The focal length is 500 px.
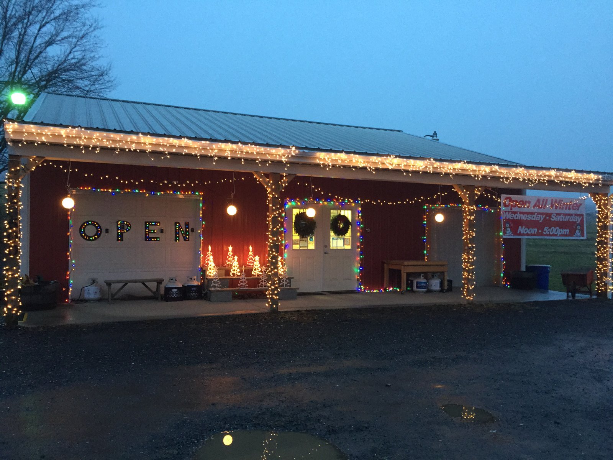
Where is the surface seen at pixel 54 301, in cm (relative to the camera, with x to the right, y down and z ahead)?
(-462, 131, 924)

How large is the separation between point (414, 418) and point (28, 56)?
56.4 feet

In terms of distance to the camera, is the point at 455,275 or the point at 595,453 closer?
the point at 595,453

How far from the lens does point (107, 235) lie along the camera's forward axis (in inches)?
411

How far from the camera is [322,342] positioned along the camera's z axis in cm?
702

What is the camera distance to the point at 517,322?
8.81 meters

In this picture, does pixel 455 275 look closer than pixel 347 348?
No

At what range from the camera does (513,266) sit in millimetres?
14469

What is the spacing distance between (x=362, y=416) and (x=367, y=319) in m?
4.57

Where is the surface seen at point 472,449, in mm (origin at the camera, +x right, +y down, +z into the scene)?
(1215, 1604, 3672)

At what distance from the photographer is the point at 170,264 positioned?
1097cm

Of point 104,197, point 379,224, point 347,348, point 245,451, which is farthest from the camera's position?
point 379,224

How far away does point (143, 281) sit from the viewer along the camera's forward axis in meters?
10.1

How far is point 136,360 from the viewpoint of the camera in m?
5.97

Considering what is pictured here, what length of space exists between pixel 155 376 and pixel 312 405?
1.85 m

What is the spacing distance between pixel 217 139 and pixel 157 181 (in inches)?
119

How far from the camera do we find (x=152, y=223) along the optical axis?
10828 mm

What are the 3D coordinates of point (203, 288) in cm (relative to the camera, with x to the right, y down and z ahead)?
(-225, 129, 1100)

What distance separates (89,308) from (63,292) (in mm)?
1010

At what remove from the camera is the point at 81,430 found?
153 inches

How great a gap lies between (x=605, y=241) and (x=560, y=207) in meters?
1.70

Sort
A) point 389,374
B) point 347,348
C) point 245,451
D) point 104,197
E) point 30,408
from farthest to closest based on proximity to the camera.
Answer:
point 104,197 > point 347,348 > point 389,374 > point 30,408 > point 245,451

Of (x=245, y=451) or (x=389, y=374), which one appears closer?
(x=245, y=451)
